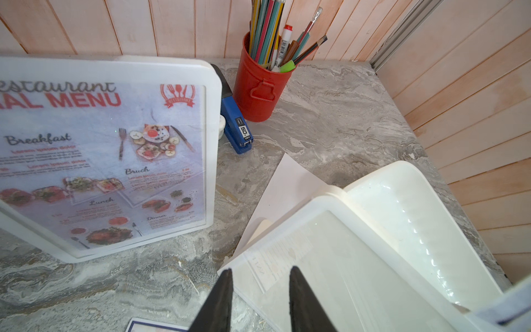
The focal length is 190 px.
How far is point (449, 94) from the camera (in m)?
0.52
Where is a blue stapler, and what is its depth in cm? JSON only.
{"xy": [236, 132], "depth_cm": 31.3}
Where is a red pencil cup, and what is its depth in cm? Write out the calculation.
Location: (259, 87)
Edge pixels: (238, 71), (281, 93)
Size in the image = √((281 - 238)² + (93 - 71)²) = 48 px
Actual size ≈ 8.0 cm
Depth = focal length × actual size / size in the image = 190 × 8.0 / 48 = 31.7 cm
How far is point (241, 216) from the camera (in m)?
0.30
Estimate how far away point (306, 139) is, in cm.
40.2
